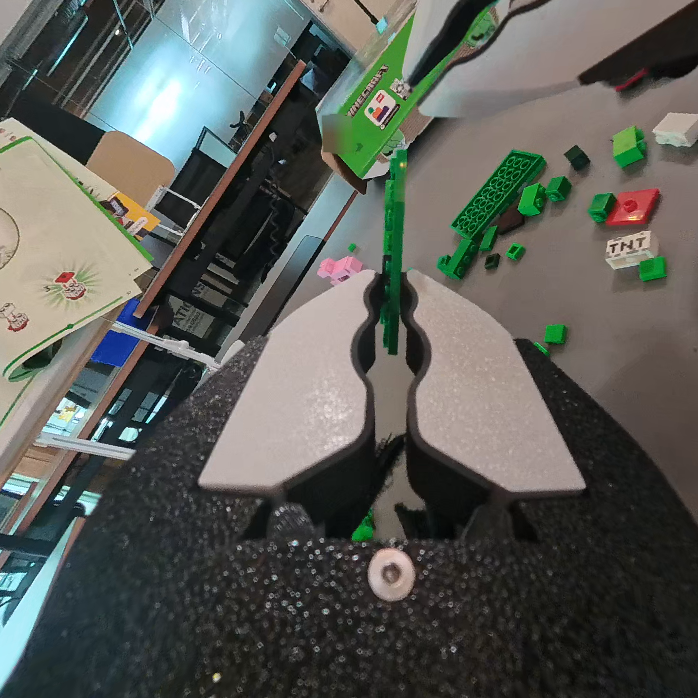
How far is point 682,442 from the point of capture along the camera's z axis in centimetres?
11.2

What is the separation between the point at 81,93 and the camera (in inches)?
120.21

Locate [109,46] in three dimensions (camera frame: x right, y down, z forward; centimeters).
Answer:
(-185.7, -239.1, 300.4)

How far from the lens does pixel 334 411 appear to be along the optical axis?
3.11 inches

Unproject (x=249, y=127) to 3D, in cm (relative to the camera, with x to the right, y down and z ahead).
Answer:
(-55.7, -127.9, 216.9)

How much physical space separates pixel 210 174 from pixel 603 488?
264.3 centimetres

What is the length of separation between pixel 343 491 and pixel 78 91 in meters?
4.161

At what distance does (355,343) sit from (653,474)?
2.45 inches

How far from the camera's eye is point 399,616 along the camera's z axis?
0.050m

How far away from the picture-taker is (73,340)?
41.2cm

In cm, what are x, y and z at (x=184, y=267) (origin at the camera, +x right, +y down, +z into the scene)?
(-64.8, -34.2, 162.7)

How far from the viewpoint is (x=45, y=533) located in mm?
1801

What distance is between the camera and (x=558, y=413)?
7.5 cm

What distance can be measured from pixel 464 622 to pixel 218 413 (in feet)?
0.176

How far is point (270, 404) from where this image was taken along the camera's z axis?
81 millimetres

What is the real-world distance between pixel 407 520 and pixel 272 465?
0.434 feet

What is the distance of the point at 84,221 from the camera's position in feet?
1.271

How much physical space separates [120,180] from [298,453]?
1.703 meters
